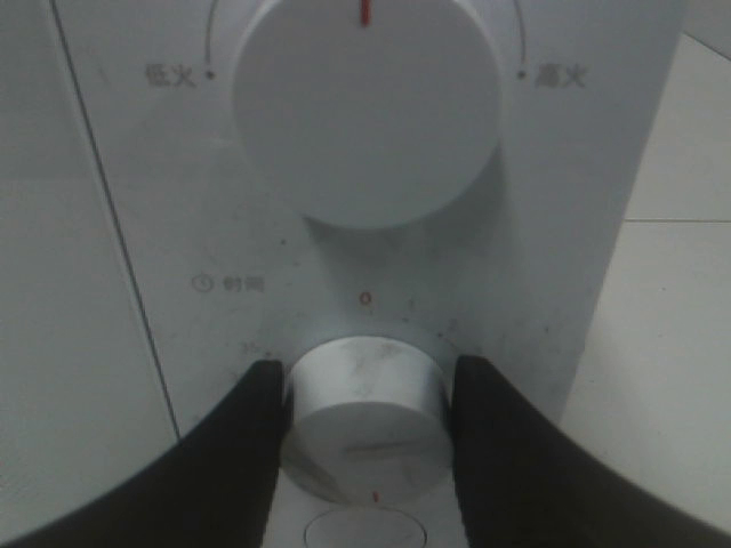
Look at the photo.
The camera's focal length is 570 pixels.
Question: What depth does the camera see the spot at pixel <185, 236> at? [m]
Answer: about 0.108 m

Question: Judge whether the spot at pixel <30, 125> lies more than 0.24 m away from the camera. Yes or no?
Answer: no

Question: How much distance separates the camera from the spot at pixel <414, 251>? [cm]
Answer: about 10.9 cm

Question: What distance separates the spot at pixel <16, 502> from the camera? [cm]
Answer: about 16.1 cm

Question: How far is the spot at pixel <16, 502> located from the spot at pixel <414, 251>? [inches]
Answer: about 5.4 in

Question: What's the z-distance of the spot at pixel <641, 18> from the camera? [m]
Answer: about 0.086 m

